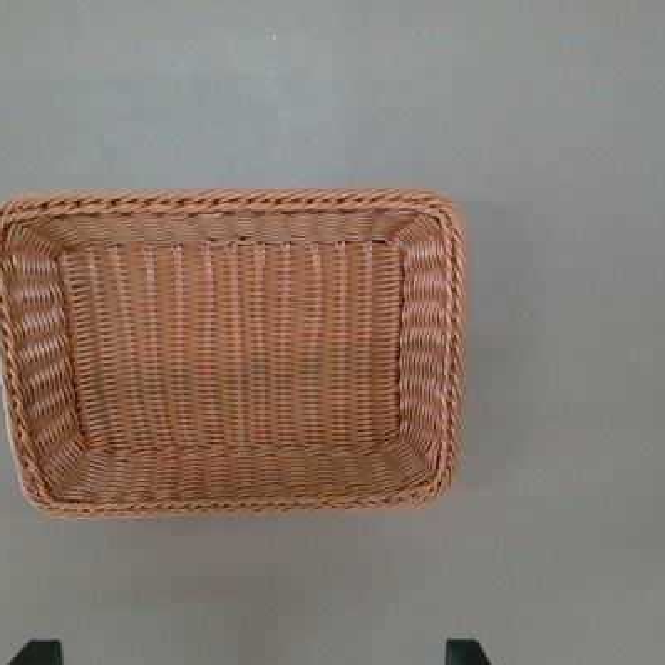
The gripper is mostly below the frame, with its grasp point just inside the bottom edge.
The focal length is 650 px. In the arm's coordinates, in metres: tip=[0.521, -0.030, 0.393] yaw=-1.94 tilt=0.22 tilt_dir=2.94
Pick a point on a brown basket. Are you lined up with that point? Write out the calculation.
Brown basket: pixel (215, 350)
Spot straight below the gripper: (265, 342)
Offset right in the picture ≈ -0.042 m
Offset up in the picture ≈ -0.005 m
Picture right, in the arm's axes = (cos(yaw), sin(yaw)) = (cos(-1.94), sin(-1.94)) = (-0.361, -0.933)
Picture up, in the arm's axes = (-sin(yaw), cos(yaw)) = (0.933, -0.361)
Move = offset right × picture right + offset up × picture up = -0.042 × (-0.361, -0.933) + (-0.005) × (0.933, -0.361) = (0.010, 0.041) m
Target = tip + move = (0.521, -0.030) + (0.010, 0.041) = (0.531, 0.011) m
Distance to move = √(0.010² + 0.041²) = 0.042 m
Lined up (within 0.02 m)? 0.042 ≥ 0.02, so no
